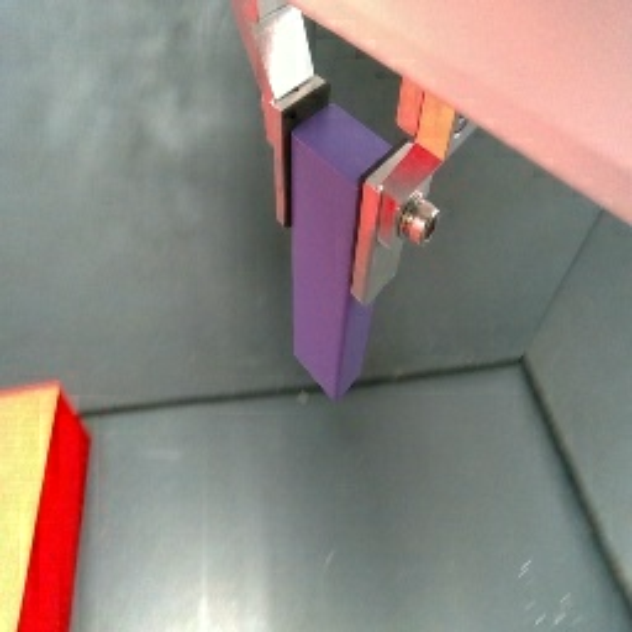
How far is point (x=223, y=556) from where the picture was taken? In inches, please. Round it.
9 inches.
Would you say point (x=554, y=440) lies more than 7 inches from where the camera is? Reply YES or NO.
YES.
Between point (x=307, y=581) and point (x=257, y=453), what's closest to the camera?
Point (x=307, y=581).
Has point (x=391, y=428) got more than 30 inches of space between it and the camera? Reply YES or NO.
NO.
From where the camera stands, is point (x=40, y=62) or point (x=361, y=132) closer?
Point (x=361, y=132).
Estimate, in the real 3D scene, the distance from point (x=391, y=428) to point (x=40, y=62). In inches, please. Round it.
12 inches.
